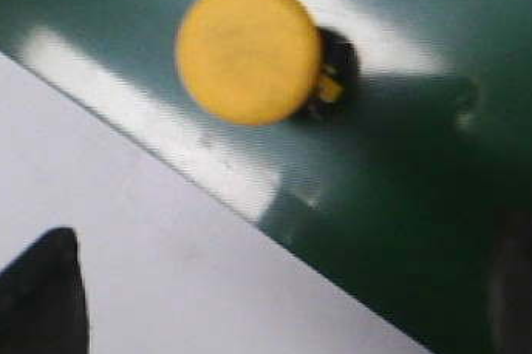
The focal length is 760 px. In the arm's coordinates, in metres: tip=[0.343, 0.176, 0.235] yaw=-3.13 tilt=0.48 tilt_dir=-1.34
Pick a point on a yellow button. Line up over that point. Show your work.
Yellow button: pixel (249, 40)
Where the gripper would land: (345, 207)
Gap right in the picture: about -0.015 m
Gap up in the picture: about 0.045 m
Picture right, in the arm's axes = (cos(yaw), sin(yaw)) = (cos(-3.13), sin(-3.13)) = (-1.000, -0.012)
Picture up, in the arm's axes = (-sin(yaw), cos(yaw)) = (0.012, -1.000)
Move = gap right * picture right + gap up * picture up = -0.015 * (-1.000, -0.012) + 0.045 * (0.012, -1.000) = (0.016, -0.045) m
Target = tip + move = (0.343, 0.176) + (0.016, -0.045) = (0.359, 0.131) m
Distance to move = sqrt(0.016^2 + (-0.045)^2) = 0.048 m
Already lined up (within 0.02 m)? 0.048 >= 0.02, so no
